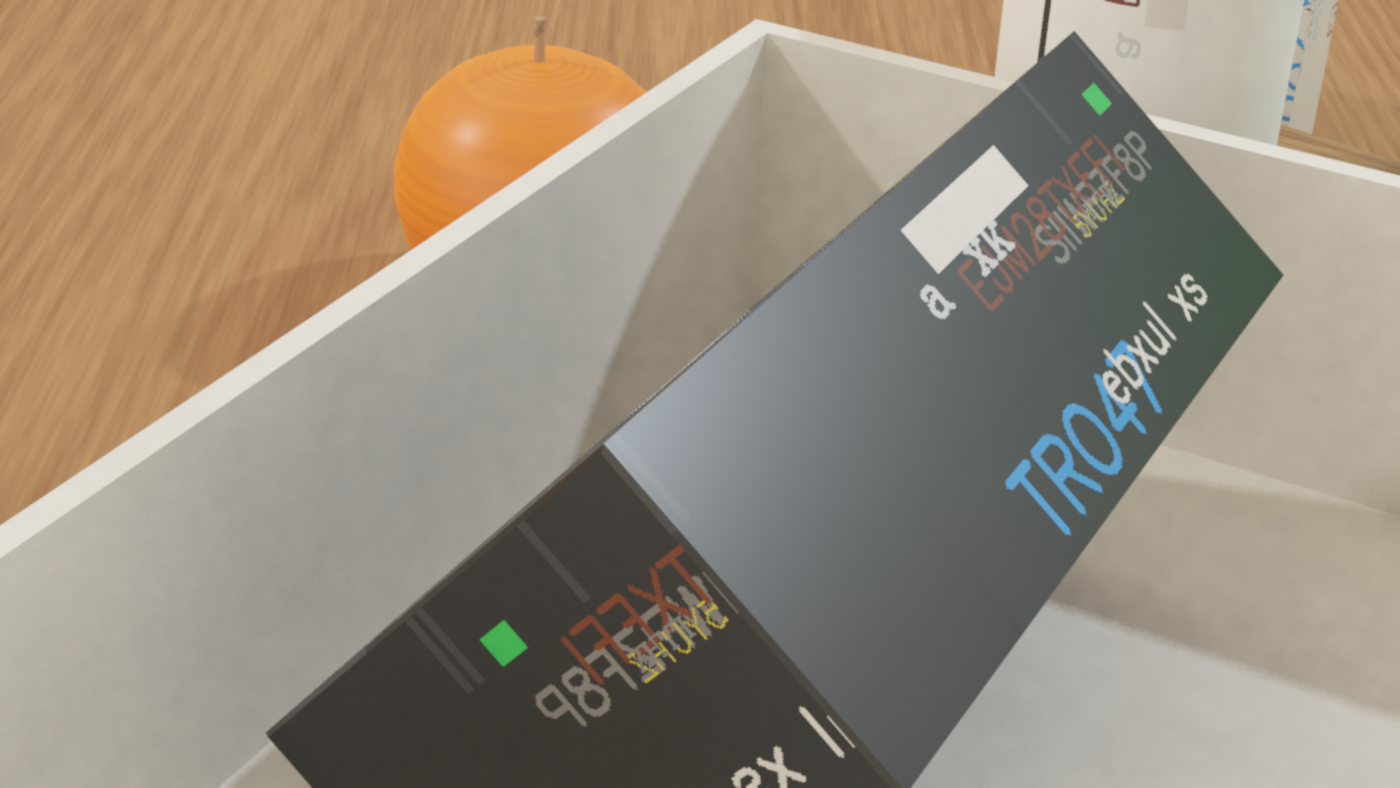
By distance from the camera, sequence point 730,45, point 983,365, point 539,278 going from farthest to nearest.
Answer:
point 730,45, point 539,278, point 983,365

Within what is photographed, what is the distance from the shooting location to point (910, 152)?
0.51m

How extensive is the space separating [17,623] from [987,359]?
148 millimetres

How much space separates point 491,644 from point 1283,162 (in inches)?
8.73

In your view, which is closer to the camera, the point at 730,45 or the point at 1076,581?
the point at 1076,581

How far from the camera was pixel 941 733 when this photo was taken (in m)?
0.31

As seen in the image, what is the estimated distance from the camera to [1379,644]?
450 mm

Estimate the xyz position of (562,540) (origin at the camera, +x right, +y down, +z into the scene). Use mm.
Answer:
(-18, 19, 305)

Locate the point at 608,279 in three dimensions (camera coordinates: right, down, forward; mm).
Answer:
(-19, -23, 477)

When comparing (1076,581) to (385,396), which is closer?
(385,396)

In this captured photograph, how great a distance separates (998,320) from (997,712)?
94 millimetres

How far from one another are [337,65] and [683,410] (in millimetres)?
393

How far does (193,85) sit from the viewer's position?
2.158 feet

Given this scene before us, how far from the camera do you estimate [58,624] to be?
346mm

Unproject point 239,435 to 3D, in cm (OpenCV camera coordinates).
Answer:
(-7.3, 0.7, 37.4)

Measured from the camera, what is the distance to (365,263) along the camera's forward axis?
0.57 m

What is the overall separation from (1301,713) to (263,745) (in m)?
0.19

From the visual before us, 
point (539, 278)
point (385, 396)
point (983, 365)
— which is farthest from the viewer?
point (539, 278)

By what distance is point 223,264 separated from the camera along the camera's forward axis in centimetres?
56.7

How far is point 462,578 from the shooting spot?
318 mm

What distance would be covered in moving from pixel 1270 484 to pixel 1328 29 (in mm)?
188

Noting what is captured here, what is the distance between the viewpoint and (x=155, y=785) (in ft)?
1.25

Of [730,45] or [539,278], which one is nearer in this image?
[539,278]
